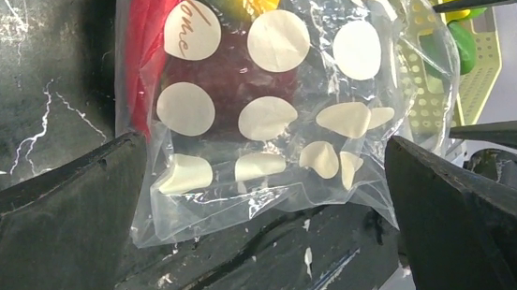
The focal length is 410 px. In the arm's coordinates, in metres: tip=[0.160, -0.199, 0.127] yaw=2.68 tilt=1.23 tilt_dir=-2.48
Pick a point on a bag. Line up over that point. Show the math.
Bag: pixel (273, 21)
Spot straight below the gripper: (165, 145)
Offset right in the image: about 0.027 m
Offset up in the image: about 0.057 m
Image right, in the arm's axes = (cos(yaw), sin(yaw)) = (cos(2.68), sin(2.68)) = (-0.895, 0.445)
Image up, in the arm's axes = (-sin(yaw), cos(yaw)) = (-0.445, -0.895)
Move = offset right * image right + offset up * image up = 0.027 * (-0.895, 0.445) + 0.057 * (-0.445, -0.895) = (-0.050, -0.039) m
Target = tip + move = (0.160, -0.199) + (-0.050, -0.039) = (0.110, -0.238) m
Distance to move = sqrt((-0.050)^2 + (-0.039)^2) = 0.063 m
Already lined up (within 0.02 m)? 0.063 >= 0.02, so no
